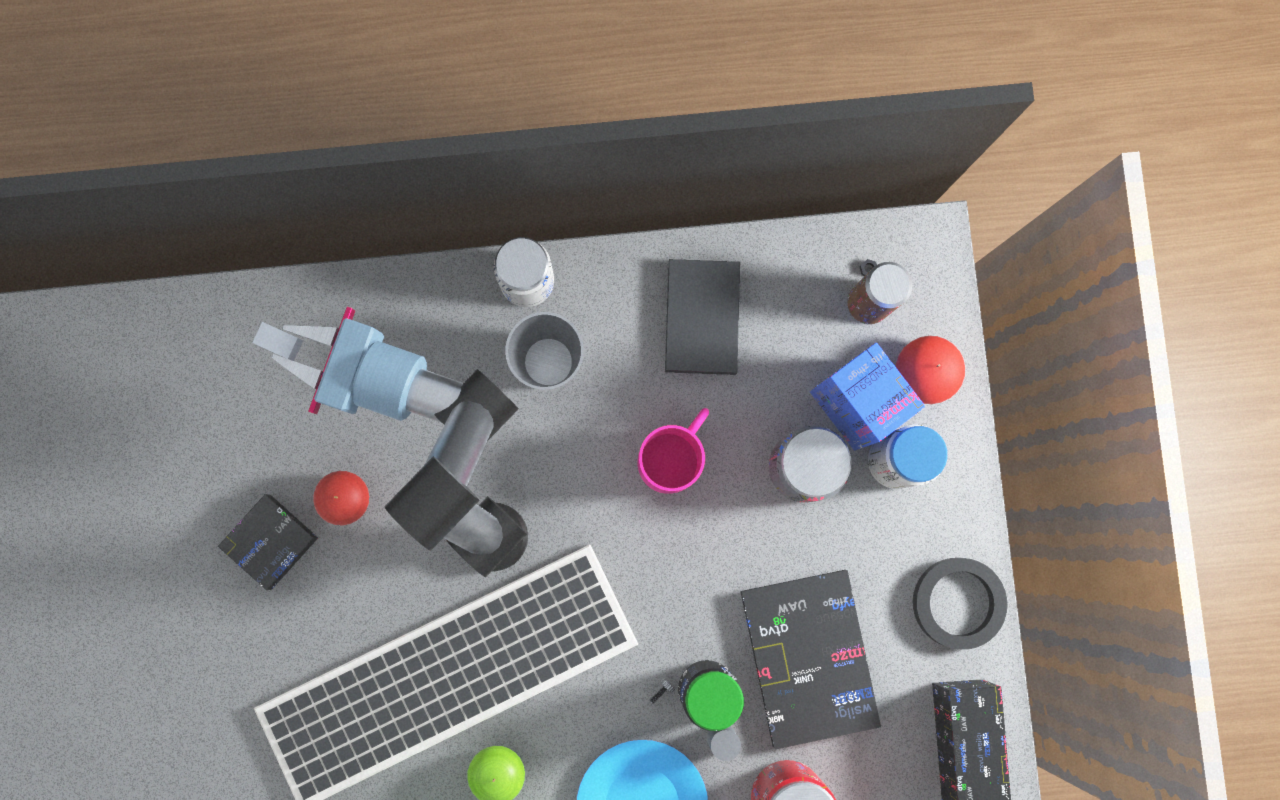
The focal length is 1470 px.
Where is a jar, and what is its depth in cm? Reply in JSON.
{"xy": [810, 464], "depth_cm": 165.5}
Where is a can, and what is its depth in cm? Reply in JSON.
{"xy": [879, 293], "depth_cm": 165.0}
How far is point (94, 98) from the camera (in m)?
2.477
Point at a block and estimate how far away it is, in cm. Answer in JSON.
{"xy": [277, 341], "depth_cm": 155.9}
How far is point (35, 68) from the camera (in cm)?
248.0
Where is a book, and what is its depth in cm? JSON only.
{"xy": [810, 659], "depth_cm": 172.1}
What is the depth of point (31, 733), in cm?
171.6
